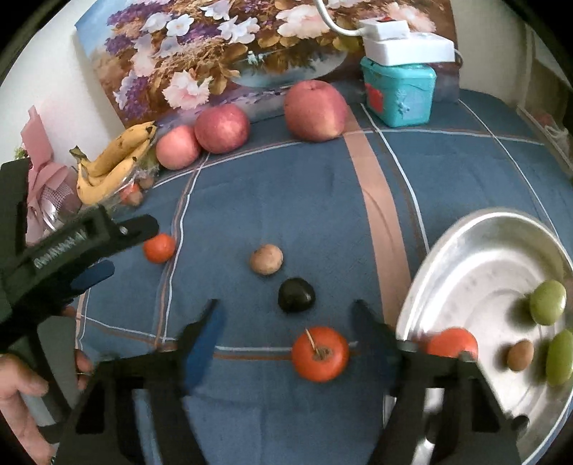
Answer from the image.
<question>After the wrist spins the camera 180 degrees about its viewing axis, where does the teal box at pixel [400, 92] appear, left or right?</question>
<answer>left</answer>
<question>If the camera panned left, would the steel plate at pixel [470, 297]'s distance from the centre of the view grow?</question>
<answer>yes</answer>
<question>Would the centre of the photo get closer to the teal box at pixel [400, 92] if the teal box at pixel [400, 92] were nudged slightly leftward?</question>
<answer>yes</answer>
